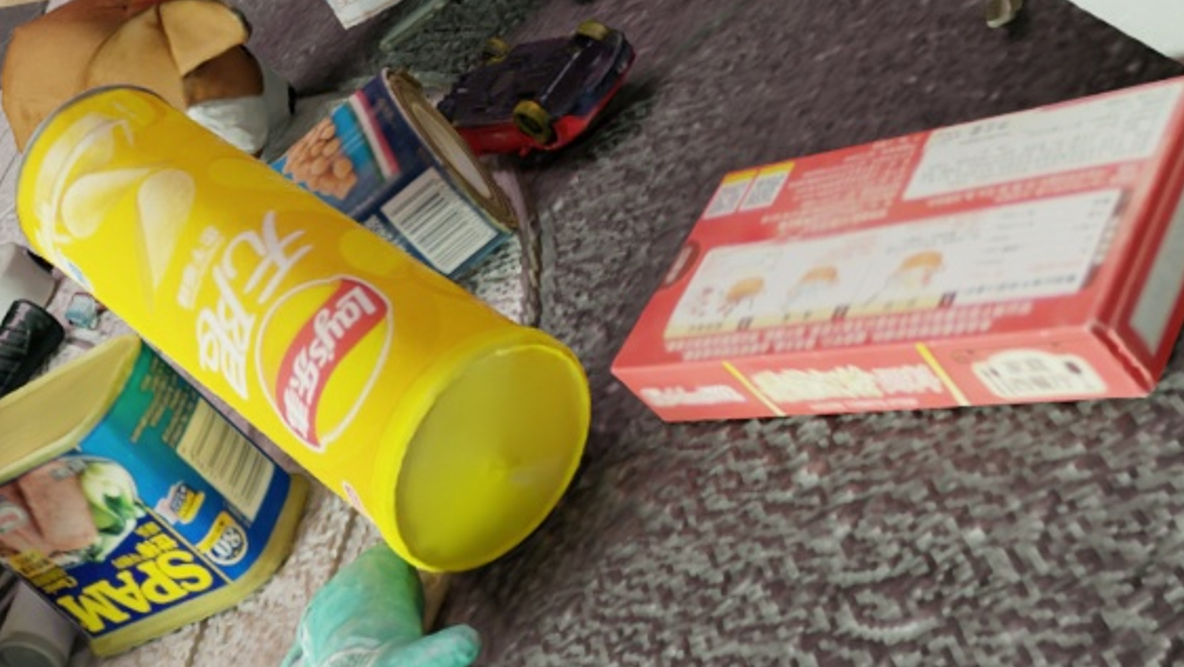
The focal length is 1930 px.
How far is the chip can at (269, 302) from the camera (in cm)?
58.6
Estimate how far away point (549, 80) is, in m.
0.700
